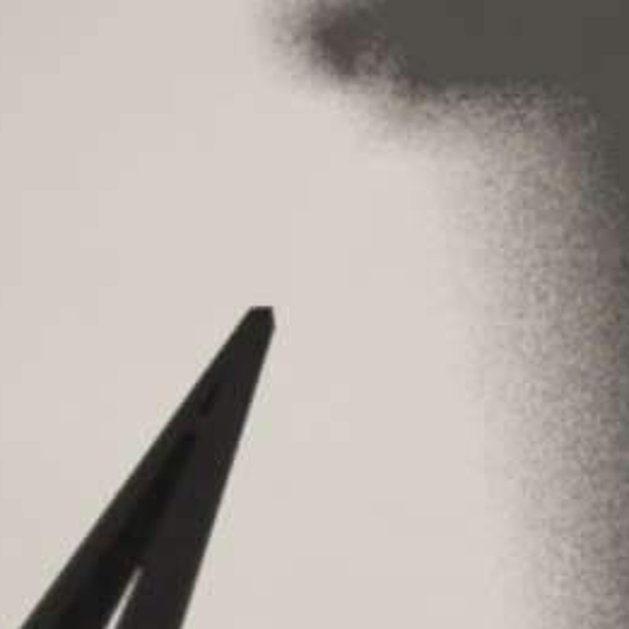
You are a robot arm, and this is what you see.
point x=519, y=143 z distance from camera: 200 millimeters
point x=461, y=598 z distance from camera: 308 millimeters
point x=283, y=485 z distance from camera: 289 millimeters
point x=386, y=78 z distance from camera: 196 millimeters
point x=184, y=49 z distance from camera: 202 millimeters
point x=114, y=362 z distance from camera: 270 millimeters
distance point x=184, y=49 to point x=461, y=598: 265 millimeters
